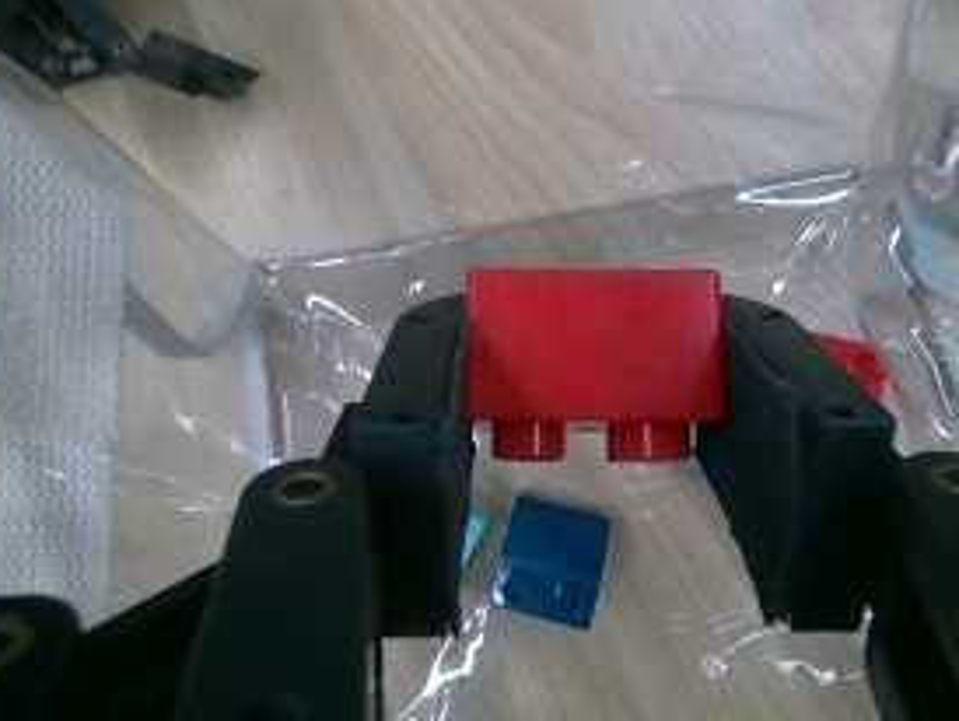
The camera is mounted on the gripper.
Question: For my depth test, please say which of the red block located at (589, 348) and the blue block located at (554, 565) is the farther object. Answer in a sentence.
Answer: Of the pair the red block located at (589, 348) and the blue block located at (554, 565), the one farther out is the blue block.

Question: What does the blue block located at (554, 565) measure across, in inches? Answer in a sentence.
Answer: The blue block located at (554, 565) is approximately 1.2 in in width.

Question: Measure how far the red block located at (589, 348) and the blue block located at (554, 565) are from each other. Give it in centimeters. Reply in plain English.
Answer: Straight-line distance, the red block located at (589, 348) to the blue block located at (554, 565): 16.0 cm.

